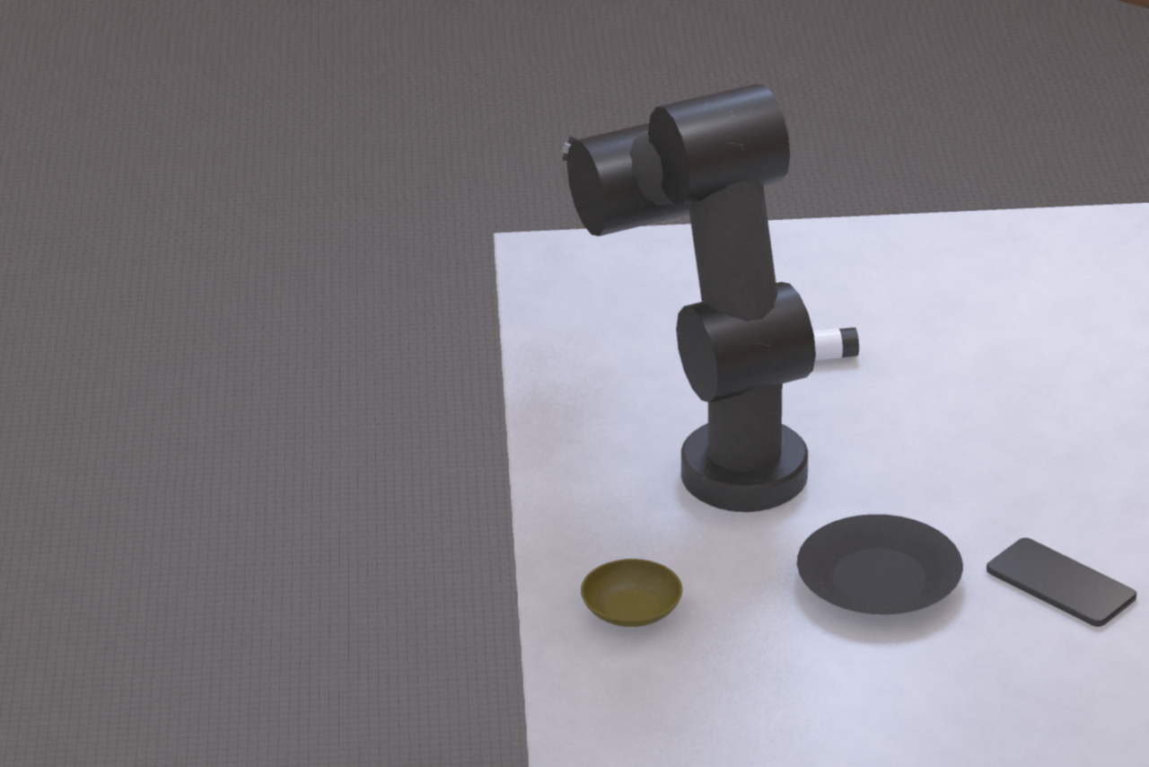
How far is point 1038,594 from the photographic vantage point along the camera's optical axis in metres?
3.526

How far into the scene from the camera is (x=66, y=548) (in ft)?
15.532

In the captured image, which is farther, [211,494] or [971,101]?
[971,101]

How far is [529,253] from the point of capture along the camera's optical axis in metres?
4.098

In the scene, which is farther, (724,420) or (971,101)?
(971,101)

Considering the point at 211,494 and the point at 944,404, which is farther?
the point at 211,494

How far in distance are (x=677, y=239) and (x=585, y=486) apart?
1.668ft

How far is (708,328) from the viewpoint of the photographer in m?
3.559

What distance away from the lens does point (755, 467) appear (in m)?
3.663

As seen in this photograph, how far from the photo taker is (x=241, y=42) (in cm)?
591.4

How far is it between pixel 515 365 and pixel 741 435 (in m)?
0.367

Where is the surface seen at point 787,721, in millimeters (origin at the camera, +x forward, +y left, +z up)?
(3379, -208, -330)

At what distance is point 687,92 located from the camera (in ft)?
18.836

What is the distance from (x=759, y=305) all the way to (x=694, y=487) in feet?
0.741

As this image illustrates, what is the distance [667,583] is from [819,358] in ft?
1.491

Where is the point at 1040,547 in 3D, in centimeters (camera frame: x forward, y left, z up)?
(358.9, -48.4, -17.0)

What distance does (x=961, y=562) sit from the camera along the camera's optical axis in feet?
11.643
